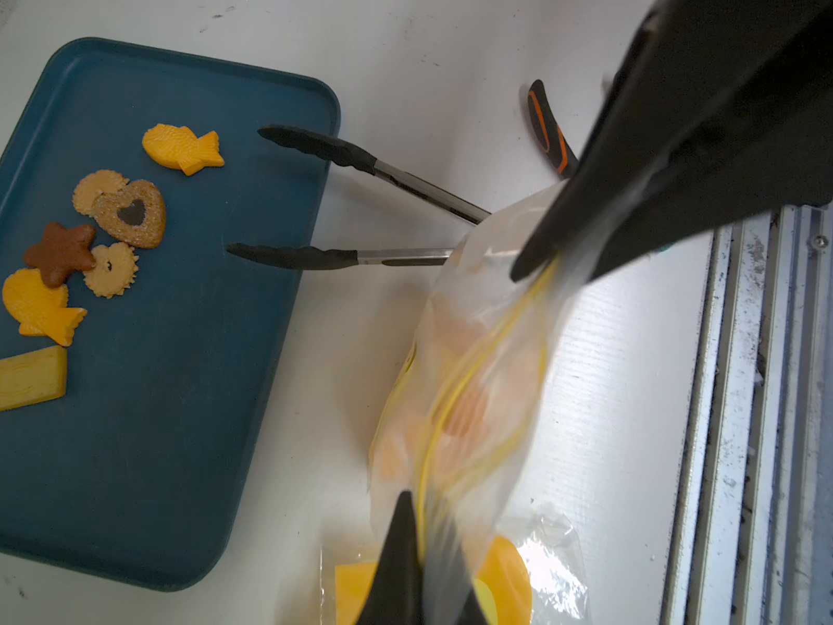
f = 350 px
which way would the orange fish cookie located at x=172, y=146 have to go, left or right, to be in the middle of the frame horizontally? right
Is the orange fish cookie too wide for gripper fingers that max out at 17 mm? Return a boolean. true
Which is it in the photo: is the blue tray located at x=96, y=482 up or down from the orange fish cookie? down
